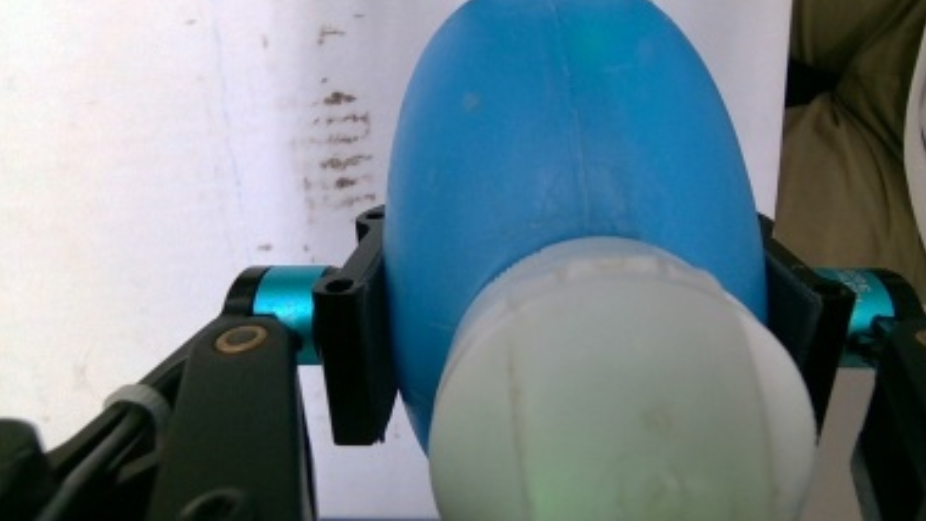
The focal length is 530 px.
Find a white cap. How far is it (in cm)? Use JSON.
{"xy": [625, 412], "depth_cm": 5.3}
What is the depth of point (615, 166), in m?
0.080
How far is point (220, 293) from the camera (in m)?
0.306
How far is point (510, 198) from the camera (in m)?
0.079
